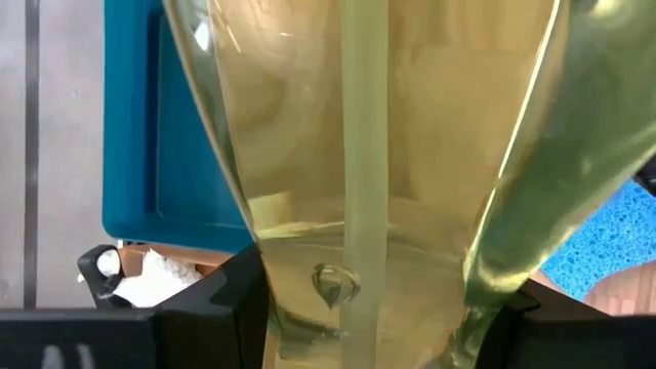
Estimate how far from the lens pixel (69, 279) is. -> It's roughly 148.9 centimetres from the lens.
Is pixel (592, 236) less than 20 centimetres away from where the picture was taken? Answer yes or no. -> no
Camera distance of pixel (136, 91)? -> Looks like 34.0 centimetres.
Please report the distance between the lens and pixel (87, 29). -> Somewhere near 138.6 centimetres.
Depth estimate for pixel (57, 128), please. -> Somewhere near 145.0 centimetres.
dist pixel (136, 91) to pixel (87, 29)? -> Around 144.9 centimetres.
